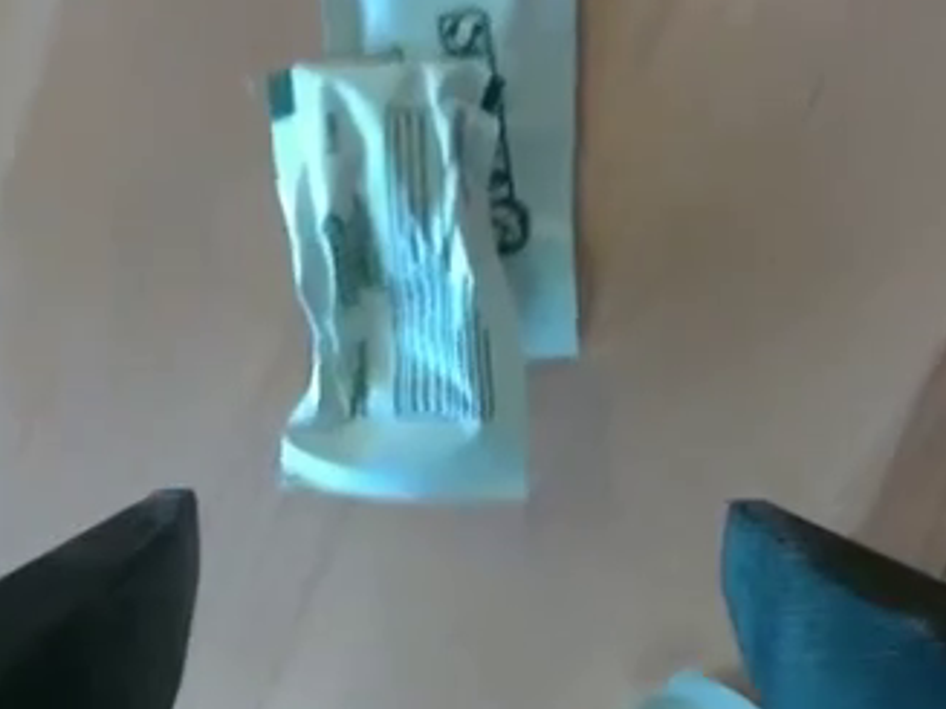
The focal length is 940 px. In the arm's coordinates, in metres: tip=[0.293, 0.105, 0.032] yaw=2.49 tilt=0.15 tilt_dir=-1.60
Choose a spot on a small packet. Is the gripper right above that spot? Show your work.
Small packet: pixel (406, 423)
Where the gripper would land: (478, 474)
Gap right in the image ≈ -0.010 m
Gap up in the image ≈ 0.007 m
Image right, in the arm's axes = (cos(yaw), sin(yaw)) = (cos(2.49), sin(2.49)) = (-0.795, 0.606)
Image up, in the arm's axes = (-sin(yaw), cos(yaw)) = (-0.606, -0.795)
Move = gap right × image right + gap up × image up = -0.010 × (-0.795, 0.606) + 0.007 × (-0.606, -0.795) = (0.004, -0.012) m
Goal = tip + move = (0.293, 0.105) + (0.004, -0.012) = (0.297, 0.093) m
Length of the move = √(0.004² + (-0.012)²) = 0.013 m
Lined up (within 0.02 m)? 0.013 < 0.02, so yes
